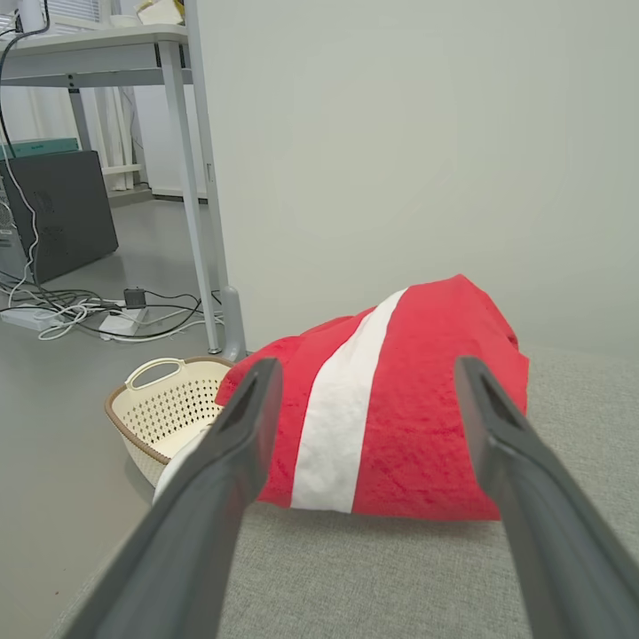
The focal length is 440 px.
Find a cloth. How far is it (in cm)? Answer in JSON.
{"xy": [372, 453], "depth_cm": 23.8}
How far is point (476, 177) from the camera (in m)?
0.745
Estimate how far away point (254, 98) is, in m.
0.808
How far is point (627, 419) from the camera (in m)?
0.361
